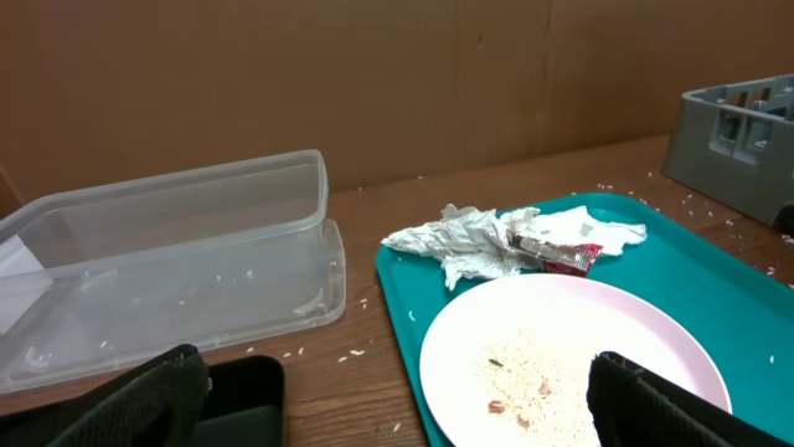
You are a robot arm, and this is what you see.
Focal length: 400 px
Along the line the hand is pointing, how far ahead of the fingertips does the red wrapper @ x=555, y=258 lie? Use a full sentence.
Along the tool axis, the red wrapper @ x=555, y=258 sits beyond the tool tip by 9.1 inches.
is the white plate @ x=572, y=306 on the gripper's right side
Yep.
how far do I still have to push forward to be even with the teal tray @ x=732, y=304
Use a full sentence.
The axial distance from the jaws to the teal tray @ x=732, y=304 is 7.5 inches.
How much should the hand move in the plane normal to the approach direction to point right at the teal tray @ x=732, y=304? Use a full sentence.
To line the gripper up with the teal tray @ x=732, y=304 in its own frame, it should move 10.6 inches to the right and 5.0 inches down.
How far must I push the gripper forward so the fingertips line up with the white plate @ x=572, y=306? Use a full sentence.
Along the tool axis, the white plate @ x=572, y=306 sits beyond the tool tip by 7.5 inches.
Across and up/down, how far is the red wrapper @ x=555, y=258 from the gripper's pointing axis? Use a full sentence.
The alignment correction needed for the red wrapper @ x=555, y=258 in the tool frame is 5.4 inches to the right and 4.2 inches down.
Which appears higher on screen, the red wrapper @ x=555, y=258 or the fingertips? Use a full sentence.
In the camera image, the red wrapper @ x=555, y=258 appears higher than the fingertips.
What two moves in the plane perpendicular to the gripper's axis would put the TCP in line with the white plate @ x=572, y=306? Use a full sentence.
In the gripper's own frame, pointing the fingers straight at the white plate @ x=572, y=306 calls for a shift of 5.5 inches to the right and 5.1 inches down.
